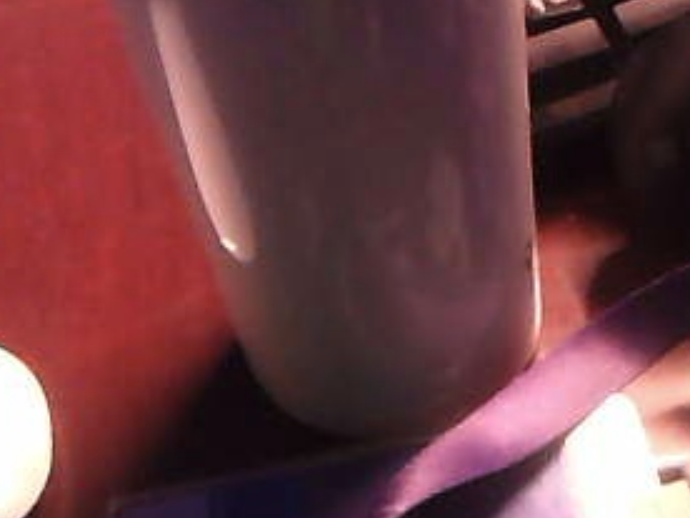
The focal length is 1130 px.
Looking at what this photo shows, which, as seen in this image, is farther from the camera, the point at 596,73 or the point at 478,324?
the point at 596,73

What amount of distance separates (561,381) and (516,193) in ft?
0.138

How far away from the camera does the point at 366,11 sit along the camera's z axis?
0.548 ft

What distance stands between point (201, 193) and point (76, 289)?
3.47 inches

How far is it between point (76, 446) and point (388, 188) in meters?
0.101

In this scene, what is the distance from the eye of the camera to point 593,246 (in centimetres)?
26.5

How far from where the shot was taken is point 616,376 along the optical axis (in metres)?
0.228

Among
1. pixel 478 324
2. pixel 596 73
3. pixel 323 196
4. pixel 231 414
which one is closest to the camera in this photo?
pixel 323 196

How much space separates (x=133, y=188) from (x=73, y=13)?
0.287 ft

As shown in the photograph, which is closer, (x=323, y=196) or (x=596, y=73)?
(x=323, y=196)

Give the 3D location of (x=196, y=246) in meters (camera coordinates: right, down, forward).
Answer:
(-0.036, -0.003, 0.289)

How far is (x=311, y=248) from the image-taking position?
200 millimetres

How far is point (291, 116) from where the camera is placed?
180mm

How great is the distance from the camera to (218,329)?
0.880 feet

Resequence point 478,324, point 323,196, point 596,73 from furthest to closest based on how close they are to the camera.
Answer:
point 596,73 → point 478,324 → point 323,196

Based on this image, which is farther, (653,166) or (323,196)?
(653,166)

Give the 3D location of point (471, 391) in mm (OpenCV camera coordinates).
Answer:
(25, 27, 230)

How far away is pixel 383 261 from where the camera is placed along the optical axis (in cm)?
20.0

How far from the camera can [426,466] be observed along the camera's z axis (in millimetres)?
211

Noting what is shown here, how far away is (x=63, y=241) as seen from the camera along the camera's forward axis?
0.298m

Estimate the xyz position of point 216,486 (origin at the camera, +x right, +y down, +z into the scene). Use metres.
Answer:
(-0.025, 0.045, 0.229)

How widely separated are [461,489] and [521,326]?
0.038 m
